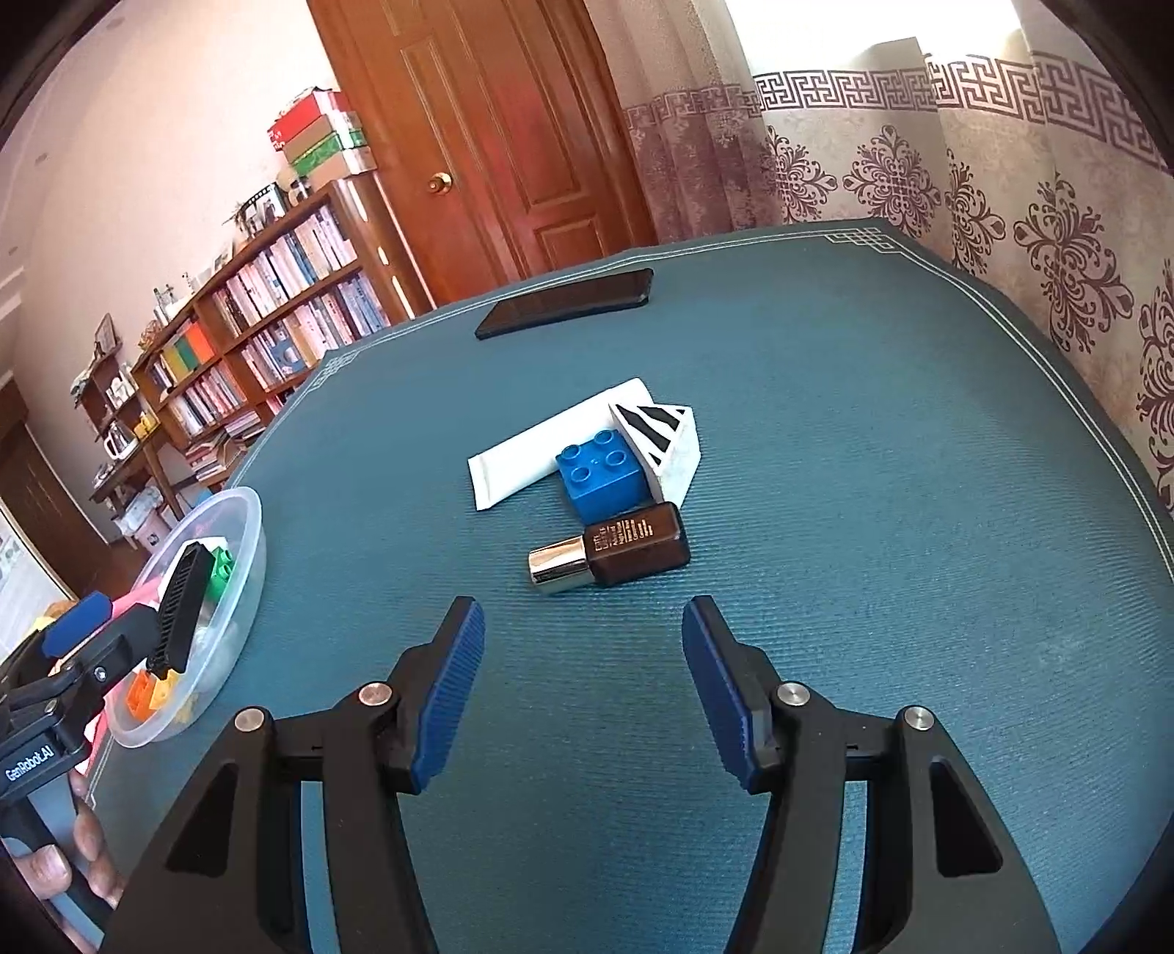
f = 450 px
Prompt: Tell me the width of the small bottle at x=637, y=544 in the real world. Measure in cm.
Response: Around 2.4 cm across.

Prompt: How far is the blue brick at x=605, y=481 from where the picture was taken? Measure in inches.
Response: 7.3 in.

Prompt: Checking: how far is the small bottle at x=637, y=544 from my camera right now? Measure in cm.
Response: About 15.8 cm.

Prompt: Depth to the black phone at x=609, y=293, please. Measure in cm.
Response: I'd estimate 36.5 cm.

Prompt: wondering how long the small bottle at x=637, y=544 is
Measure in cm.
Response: About 6.0 cm, I think.

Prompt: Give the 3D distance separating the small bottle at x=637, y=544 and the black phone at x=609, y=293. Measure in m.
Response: I'd say 0.281 m.

